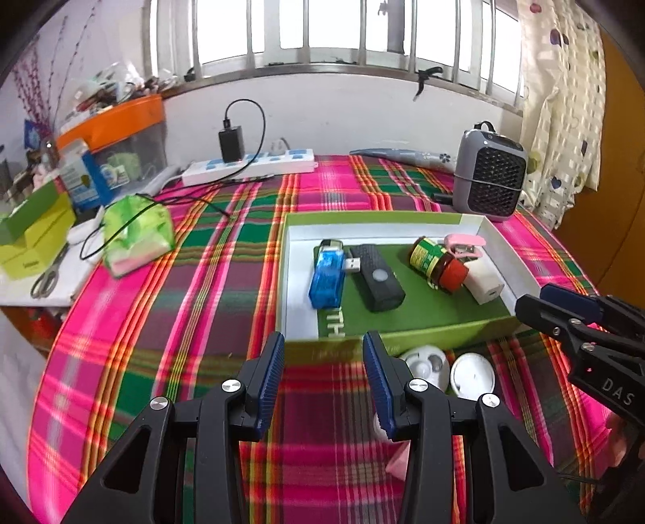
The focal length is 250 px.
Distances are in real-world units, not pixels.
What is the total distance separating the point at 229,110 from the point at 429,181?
19.74 inches

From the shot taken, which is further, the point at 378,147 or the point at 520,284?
the point at 378,147

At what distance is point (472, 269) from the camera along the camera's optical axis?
0.205m

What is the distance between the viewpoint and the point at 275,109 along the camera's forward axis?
1.685 ft

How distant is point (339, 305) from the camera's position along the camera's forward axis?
183 millimetres

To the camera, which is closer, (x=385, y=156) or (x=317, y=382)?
(x=317, y=382)

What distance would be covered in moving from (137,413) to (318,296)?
17.1 cm

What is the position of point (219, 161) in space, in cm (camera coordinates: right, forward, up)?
(-20.4, 42.7, 22.4)

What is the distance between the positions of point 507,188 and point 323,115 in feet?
1.530

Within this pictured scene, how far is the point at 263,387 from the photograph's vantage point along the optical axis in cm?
7.9

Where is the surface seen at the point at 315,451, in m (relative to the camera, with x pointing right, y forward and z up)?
(-0.004, 0.123, -0.107)

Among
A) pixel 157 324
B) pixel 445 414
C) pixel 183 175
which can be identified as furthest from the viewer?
pixel 183 175

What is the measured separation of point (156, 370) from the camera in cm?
15.5

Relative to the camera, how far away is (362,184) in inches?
15.07

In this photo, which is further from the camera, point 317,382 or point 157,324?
point 157,324

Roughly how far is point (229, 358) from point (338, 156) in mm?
459

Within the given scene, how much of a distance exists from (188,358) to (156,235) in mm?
154

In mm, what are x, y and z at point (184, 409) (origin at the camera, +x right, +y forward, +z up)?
(-47, 66, -46)

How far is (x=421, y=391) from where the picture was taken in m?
0.073

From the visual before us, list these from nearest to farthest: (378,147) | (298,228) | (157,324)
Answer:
(157,324)
(298,228)
(378,147)

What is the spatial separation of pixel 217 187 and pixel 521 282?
460 millimetres

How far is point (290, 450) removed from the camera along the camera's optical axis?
123 mm

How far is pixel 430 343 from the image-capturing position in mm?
156
